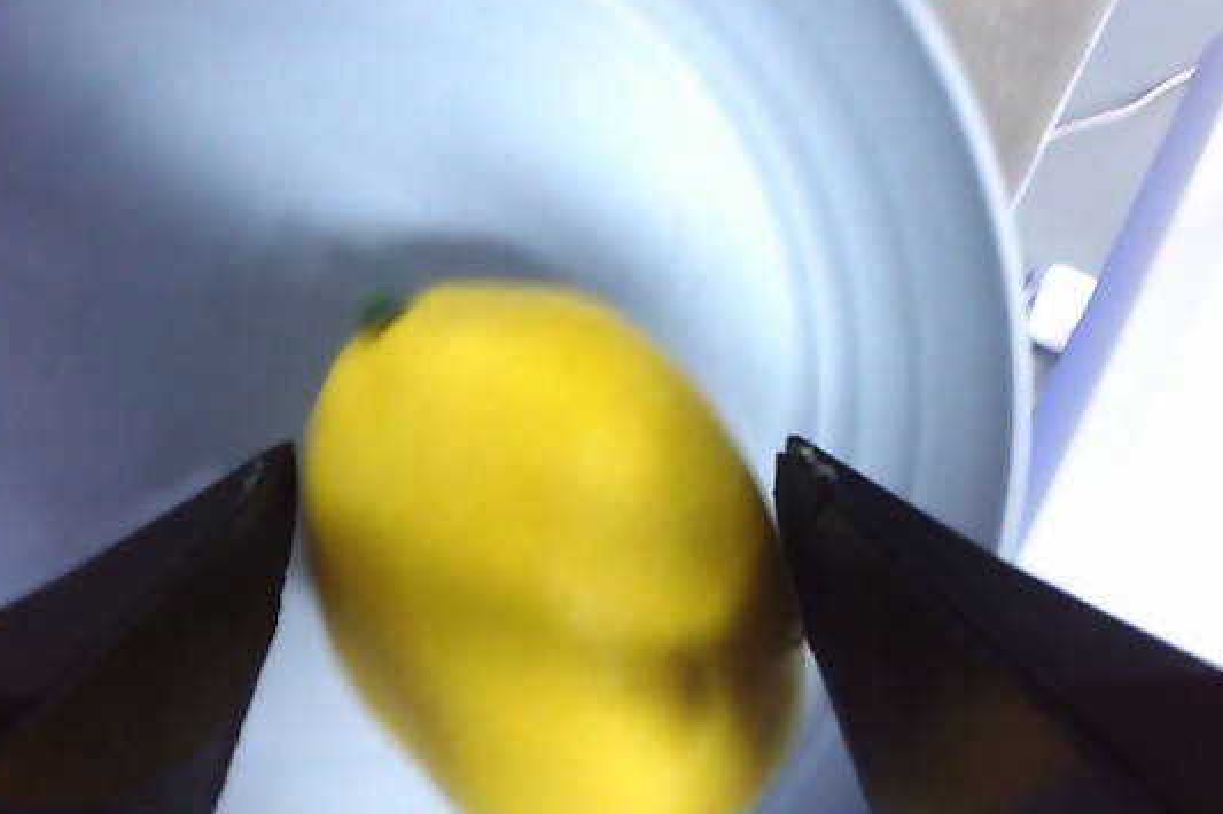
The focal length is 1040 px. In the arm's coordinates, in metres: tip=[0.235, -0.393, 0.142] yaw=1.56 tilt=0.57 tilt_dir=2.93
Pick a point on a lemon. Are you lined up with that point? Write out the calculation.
Lemon: pixel (547, 562)
Spot straight below the gripper: (539, 475)
Offset right in the image ≈ -0.002 m
Offset up in the image ≈ -0.009 m
Image right, in the arm's axes = (cos(yaw), sin(yaw)) = (cos(1.56), sin(1.56)) = (0.011, 1.000)
Image up, in the arm's axes = (-sin(yaw), cos(yaw)) = (-1.000, 0.011)
Move = offset right × image right + offset up × image up = -0.002 × (0.011, 1.000) + (-0.009) × (-1.000, 0.011) = (0.009, -0.002) m
Goal = tip + move = (0.235, -0.393) + (0.009, -0.002) = (0.244, -0.395) m
Length of the move = √(0.009² + (-0.002)²) = 0.009 m
Lined up (within 0.02 m)? 0.009 < 0.02, so yes
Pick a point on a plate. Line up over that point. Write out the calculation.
Plate: pixel (134, 58)
Spot straight below the gripper: (539, 475)
Offset right in the image ≈ -0.062 m
Offset up in the image ≈ 0.067 m
Image right, in the arm's axes = (cos(yaw), sin(yaw)) = (cos(1.56), sin(1.56)) = (0.011, 1.000)
Image up, in the arm's axes = (-sin(yaw), cos(yaw)) = (-1.000, 0.011)
Move = offset right × image right + offset up × image up = -0.062 × (0.011, 1.000) + 0.067 × (-1.000, 0.011) = (-0.068, -0.061) m
Goal = tip + move = (0.235, -0.393) + (-0.068, -0.061) = (0.167, -0.454) m
Length of the move = √((-0.068)² + (-0.061)²) = 0.091 m
Already lined up (within 0.02 m)? 0.091 ≥ 0.02, so no
